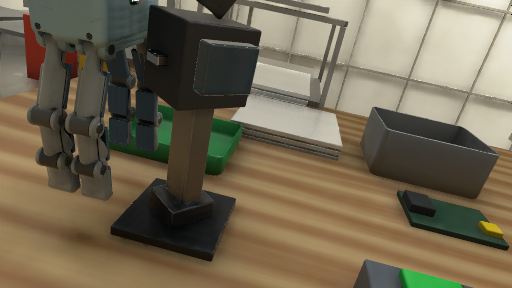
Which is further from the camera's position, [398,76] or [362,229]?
[398,76]

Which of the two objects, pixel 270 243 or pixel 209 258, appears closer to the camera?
pixel 209 258

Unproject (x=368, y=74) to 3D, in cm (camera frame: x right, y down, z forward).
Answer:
(75.5, -46.6, 224.7)

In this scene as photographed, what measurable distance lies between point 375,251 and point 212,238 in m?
0.17

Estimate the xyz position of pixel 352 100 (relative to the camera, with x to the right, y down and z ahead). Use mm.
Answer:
(670, -302, 2326)

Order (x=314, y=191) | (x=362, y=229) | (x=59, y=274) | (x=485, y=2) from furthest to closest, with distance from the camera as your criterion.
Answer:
(x=485, y=2)
(x=314, y=191)
(x=362, y=229)
(x=59, y=274)

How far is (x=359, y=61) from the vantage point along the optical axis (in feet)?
7.30

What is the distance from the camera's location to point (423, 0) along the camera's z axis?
2.04 meters

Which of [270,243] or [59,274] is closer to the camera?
[59,274]

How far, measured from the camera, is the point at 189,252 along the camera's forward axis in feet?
0.90

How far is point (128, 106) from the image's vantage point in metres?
0.32

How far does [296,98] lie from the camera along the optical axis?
2.273 ft

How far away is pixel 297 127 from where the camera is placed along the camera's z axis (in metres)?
0.55

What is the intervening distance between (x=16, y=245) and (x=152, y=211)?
10.3 cm

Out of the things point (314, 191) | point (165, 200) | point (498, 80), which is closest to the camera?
point (165, 200)

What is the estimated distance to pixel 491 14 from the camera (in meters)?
2.01

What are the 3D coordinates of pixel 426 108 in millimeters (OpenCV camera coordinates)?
(1154, -240, 2267)

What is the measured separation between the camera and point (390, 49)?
2.17 meters

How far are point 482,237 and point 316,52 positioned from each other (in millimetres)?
2006

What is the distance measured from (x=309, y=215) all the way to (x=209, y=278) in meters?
0.15

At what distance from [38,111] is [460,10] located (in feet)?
7.90

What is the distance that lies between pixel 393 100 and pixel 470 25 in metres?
0.62

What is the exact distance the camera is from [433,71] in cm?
217.7
